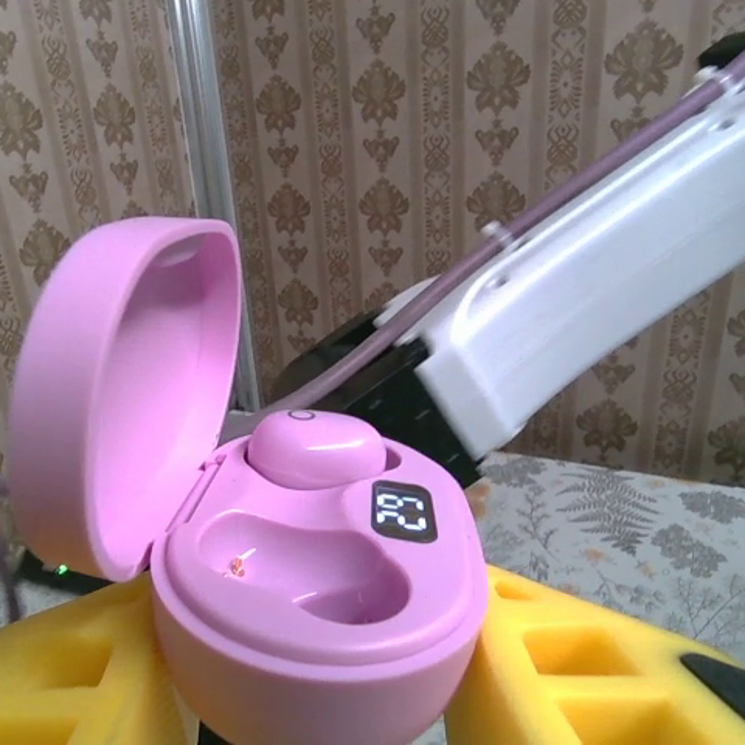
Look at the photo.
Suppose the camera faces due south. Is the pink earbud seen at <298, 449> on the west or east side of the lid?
west

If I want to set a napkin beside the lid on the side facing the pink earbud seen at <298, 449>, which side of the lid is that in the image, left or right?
right

